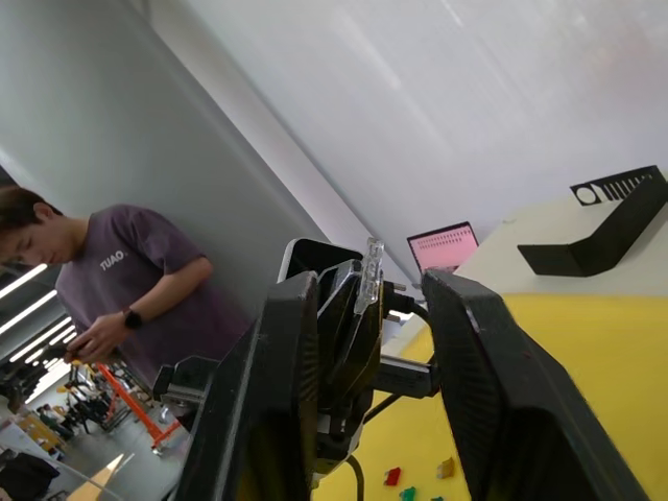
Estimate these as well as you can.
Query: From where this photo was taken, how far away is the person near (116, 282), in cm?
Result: Roughly 116.1 centimetres.
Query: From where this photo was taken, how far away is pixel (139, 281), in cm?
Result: Roughly 117.1 centimetres.
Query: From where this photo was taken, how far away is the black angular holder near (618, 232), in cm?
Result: Roughly 56.8 centimetres.
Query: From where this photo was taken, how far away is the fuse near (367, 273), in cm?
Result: Roughly 10.4 centimetres.
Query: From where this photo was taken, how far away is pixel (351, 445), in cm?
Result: Roughly 14.9 centimetres.
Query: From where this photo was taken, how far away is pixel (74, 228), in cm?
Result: Roughly 116.4 centimetres.
